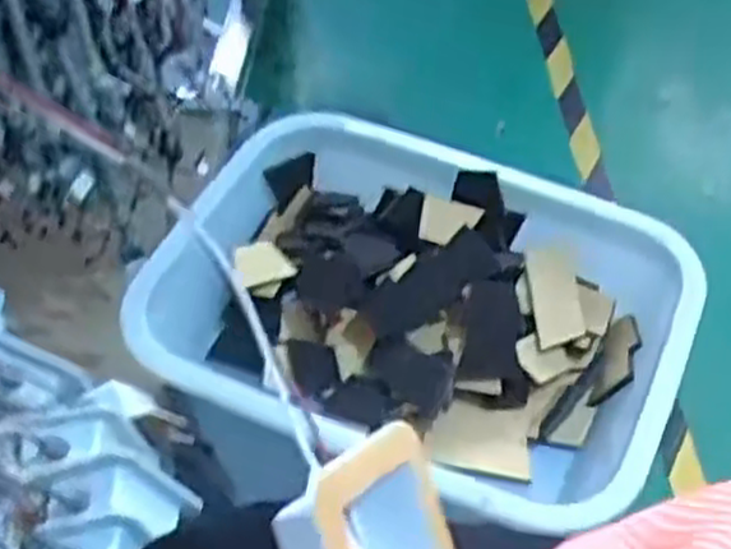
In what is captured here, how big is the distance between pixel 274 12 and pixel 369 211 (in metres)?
0.687

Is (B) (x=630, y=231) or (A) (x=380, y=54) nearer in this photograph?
(B) (x=630, y=231)

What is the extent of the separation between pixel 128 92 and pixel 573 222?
39.8 centimetres

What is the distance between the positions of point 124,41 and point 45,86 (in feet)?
0.330

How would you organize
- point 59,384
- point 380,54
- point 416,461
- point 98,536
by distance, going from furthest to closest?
point 380,54 → point 59,384 → point 98,536 → point 416,461

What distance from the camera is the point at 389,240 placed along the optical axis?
637 mm

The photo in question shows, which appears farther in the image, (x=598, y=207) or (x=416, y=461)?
(x=598, y=207)

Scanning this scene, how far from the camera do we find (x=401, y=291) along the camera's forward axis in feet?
2.031

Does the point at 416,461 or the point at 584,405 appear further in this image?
the point at 584,405

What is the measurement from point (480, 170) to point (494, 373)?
14.1cm

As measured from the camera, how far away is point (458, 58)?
4.893 feet

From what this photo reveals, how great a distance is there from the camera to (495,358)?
0.596 metres

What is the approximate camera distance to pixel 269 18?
1286 mm

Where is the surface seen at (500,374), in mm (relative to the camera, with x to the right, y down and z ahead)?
(87, 64, 593)

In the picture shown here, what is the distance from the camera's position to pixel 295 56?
1.372 meters

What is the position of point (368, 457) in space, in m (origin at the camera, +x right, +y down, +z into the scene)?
(0.001, 0.058, 0.292)

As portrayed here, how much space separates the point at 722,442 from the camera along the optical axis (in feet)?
6.296

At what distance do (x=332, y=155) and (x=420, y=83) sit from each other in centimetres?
89.1

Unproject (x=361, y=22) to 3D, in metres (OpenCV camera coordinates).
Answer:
(-0.005, -0.361, 1.355)

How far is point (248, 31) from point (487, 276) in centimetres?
79.9

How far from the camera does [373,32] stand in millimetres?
1397

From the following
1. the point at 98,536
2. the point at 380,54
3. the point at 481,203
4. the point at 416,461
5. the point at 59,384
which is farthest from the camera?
the point at 380,54

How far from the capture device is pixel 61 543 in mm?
448
